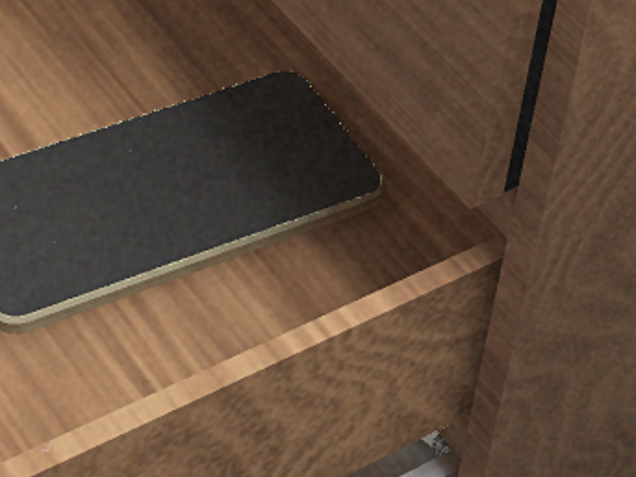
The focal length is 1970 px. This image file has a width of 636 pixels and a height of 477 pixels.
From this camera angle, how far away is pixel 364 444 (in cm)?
62.6

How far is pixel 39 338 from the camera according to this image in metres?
0.659

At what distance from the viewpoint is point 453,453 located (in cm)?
68.1

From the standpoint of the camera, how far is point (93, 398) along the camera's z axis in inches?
25.32

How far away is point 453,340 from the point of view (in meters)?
0.615

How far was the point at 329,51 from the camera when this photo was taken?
1.976 ft

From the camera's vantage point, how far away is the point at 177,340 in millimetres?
663
